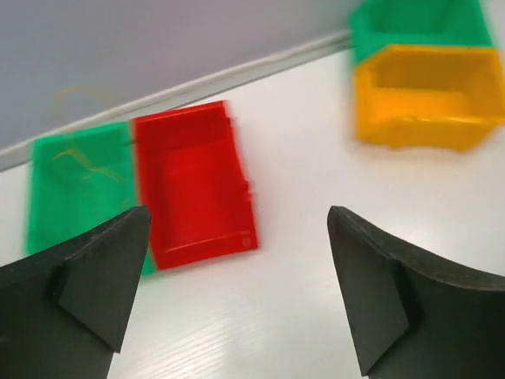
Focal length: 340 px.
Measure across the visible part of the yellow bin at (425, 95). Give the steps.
Real size ≈ 13.2 cm
Edges: (434, 146), (438, 46)
Size in pixels = √((438 − 434)² + (146 − 46)²) = 100 px
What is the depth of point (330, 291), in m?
0.105
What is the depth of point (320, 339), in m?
0.369
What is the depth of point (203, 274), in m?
0.409
